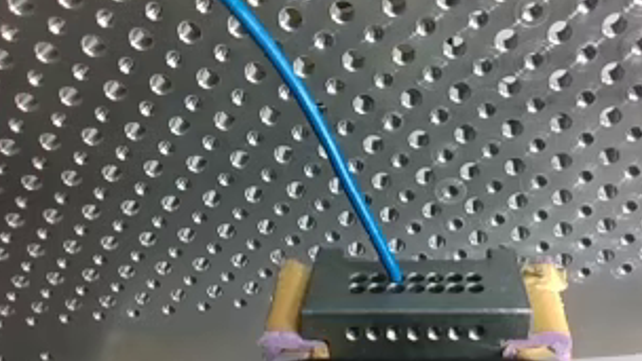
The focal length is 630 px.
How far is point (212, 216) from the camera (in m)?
0.30
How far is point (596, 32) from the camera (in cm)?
24.0
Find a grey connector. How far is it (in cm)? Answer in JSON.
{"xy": [414, 313], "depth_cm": 10.7}
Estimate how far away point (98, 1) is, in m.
0.24
